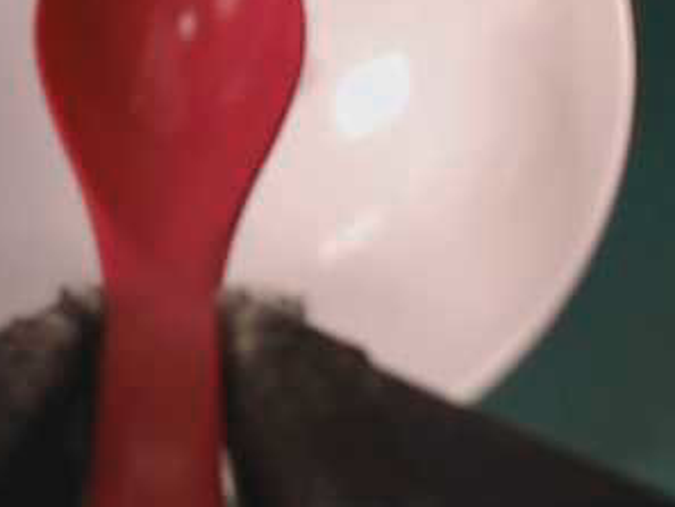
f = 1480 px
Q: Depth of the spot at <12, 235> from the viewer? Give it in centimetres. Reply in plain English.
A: Around 31.0 centimetres.
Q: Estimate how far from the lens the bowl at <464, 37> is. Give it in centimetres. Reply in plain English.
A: Around 31.3 centimetres.
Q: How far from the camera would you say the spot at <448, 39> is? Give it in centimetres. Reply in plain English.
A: 31.6 centimetres from the camera.
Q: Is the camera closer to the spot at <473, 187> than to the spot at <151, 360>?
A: nope
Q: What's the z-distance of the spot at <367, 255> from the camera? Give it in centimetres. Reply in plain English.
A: I'd say 31.1 centimetres.
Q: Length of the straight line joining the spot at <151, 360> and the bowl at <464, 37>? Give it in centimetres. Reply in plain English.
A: Looks like 16.9 centimetres.
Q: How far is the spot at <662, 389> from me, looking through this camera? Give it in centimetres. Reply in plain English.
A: Approximately 32.6 centimetres.
